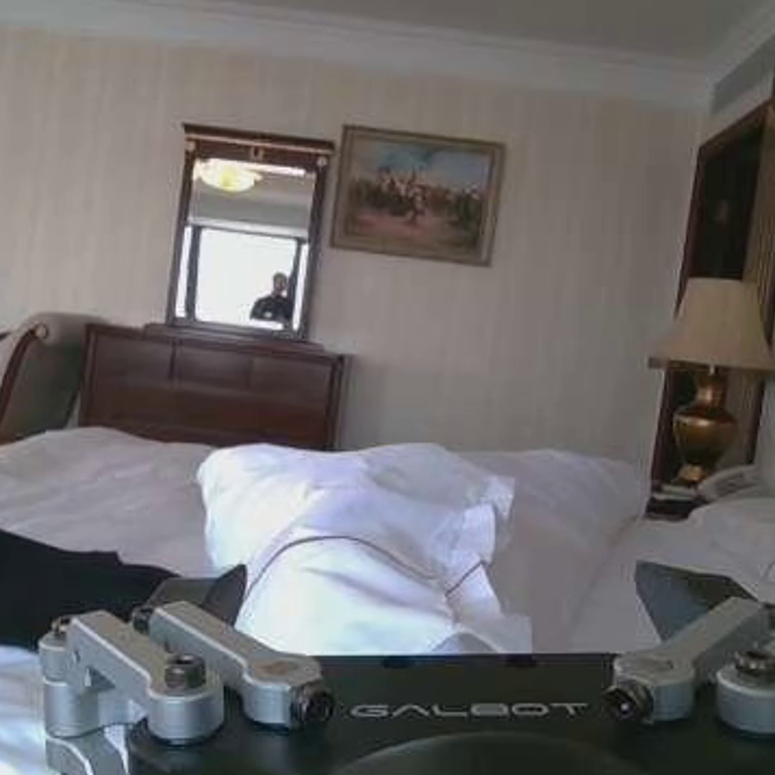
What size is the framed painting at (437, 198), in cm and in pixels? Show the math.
Actual size ~ 77.6 cm
Edges: (336, 186), (496, 205)
Apparent size = sqrt((496 - 336)**2 + (205 - 186)**2) = 161 px
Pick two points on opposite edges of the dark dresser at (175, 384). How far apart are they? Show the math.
Actual size ~ 112.8 cm
Edges: (84, 374), (339, 404)
Apparent size = sqrt((339 - 84)**2 + (404 - 374)**2) = 257 px
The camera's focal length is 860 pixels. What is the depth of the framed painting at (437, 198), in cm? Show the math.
Distance = focal length * actual size / apparent size = 860 * 77.6 / 161 = 414.5 cm
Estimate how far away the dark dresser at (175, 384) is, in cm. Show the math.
Distance = focal length * actual size / apparent size = 860 * 112.8 / 257 = 377.5 cm
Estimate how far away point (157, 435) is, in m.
3.752
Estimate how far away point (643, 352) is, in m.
4.169
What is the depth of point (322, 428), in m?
3.738
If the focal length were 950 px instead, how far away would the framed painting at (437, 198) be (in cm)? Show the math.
Distance = focal length * actual size / apparent size = 950 * 77.6 / 161 = 457.9 cm
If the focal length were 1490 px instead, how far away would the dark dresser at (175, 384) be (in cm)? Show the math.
Distance = focal length * actual size / apparent size = 1490 * 112.8 / 257 = 654.0 cm
